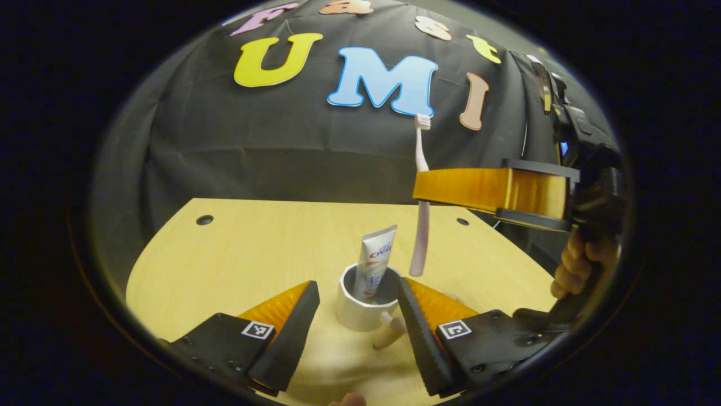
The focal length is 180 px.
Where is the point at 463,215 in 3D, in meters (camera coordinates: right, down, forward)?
(0.477, 0.033, 0.738)

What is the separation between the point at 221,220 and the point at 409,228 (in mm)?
582

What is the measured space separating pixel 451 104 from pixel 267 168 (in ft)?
2.51

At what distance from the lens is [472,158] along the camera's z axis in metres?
0.67

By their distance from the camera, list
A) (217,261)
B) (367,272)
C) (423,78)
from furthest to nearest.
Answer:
(423,78) > (217,261) > (367,272)

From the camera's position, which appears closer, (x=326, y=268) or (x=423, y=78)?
(x=326, y=268)

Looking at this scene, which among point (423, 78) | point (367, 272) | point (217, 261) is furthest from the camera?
point (423, 78)

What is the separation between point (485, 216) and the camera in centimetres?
85.6

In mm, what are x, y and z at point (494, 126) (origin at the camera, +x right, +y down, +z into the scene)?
(656, -460, 607)

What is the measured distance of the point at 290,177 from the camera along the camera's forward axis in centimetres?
59.6

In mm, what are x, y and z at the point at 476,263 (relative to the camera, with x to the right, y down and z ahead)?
(330, 176, 417)

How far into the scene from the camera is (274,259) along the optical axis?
1.095 ft

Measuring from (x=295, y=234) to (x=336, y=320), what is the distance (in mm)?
270

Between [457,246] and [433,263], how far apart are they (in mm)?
145

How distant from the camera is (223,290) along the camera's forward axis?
0.22m

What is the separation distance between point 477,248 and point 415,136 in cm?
49.4

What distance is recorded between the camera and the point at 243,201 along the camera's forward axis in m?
0.55

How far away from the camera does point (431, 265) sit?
0.40 m

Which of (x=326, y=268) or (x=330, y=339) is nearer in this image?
(x=330, y=339)

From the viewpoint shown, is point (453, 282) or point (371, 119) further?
point (371, 119)

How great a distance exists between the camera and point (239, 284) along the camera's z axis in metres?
0.25

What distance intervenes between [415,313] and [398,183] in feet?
2.02

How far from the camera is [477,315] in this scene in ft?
0.22
